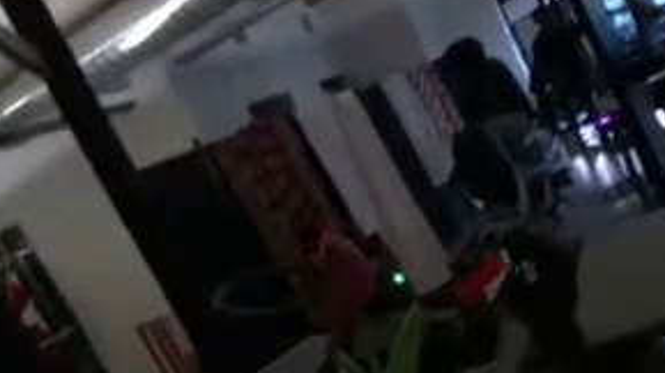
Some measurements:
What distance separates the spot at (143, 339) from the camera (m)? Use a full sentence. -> The distance between the camera and the spot at (143, 339) comes out to 5.37 metres.
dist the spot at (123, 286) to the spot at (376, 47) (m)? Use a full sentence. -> The 3D distance between the spot at (123, 286) and the spot at (376, 47) comes to 2.44 metres.
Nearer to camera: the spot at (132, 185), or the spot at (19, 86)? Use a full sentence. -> Looking at the spot at (132, 185) and the spot at (19, 86), the camera sits closer to the spot at (132, 185).
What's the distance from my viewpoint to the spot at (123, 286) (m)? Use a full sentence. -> From where the picture was taken, the spot at (123, 286) is about 5.37 metres away.
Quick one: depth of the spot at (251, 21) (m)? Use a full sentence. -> The depth of the spot at (251, 21) is 5.50 metres.
